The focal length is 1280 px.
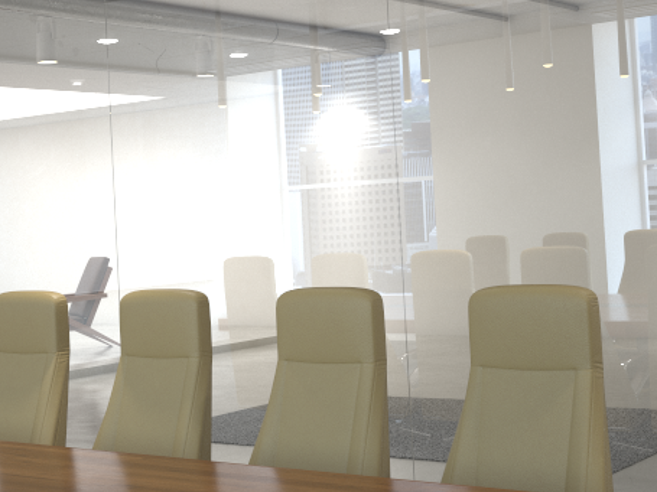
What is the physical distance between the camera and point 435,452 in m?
6.36

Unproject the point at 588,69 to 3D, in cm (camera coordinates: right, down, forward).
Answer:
(117, -80, 578)

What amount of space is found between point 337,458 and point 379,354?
0.38m

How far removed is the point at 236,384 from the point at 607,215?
93.6 inches

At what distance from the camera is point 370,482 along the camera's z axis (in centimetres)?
368

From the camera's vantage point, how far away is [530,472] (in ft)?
13.0

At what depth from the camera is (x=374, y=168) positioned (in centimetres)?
648

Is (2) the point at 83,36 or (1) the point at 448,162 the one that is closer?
(1) the point at 448,162

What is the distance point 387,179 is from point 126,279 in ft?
6.35

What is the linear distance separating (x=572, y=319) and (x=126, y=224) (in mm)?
4082

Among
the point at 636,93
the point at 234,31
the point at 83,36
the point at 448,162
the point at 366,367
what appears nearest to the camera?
the point at 366,367

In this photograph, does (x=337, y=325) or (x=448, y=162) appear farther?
(x=448, y=162)

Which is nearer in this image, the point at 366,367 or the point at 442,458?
the point at 366,367

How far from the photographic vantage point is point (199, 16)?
7.12 meters

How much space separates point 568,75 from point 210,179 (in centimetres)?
222

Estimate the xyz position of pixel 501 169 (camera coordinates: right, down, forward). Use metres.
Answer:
(0.82, -0.36, 6.06)

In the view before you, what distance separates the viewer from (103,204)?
7.64 meters

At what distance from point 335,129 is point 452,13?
885 millimetres

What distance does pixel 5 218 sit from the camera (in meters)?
8.17

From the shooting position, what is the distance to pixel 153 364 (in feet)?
16.4

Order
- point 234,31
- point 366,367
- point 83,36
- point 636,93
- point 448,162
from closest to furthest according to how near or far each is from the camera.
point 366,367, point 636,93, point 448,162, point 234,31, point 83,36

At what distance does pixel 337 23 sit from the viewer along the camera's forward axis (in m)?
6.58

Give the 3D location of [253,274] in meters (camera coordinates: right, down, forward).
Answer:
(-0.41, 0.16, 6.98)
